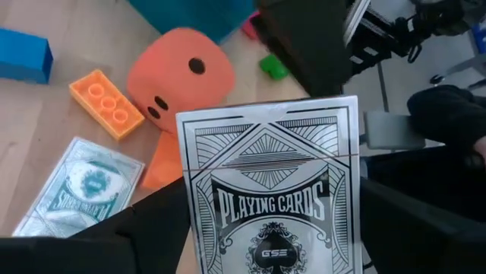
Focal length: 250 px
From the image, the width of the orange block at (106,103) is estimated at 3 cm.
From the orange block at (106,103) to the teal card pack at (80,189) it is 8 cm.
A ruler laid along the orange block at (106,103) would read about 7 cm.
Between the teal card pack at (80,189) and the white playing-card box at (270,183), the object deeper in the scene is the teal card pack.
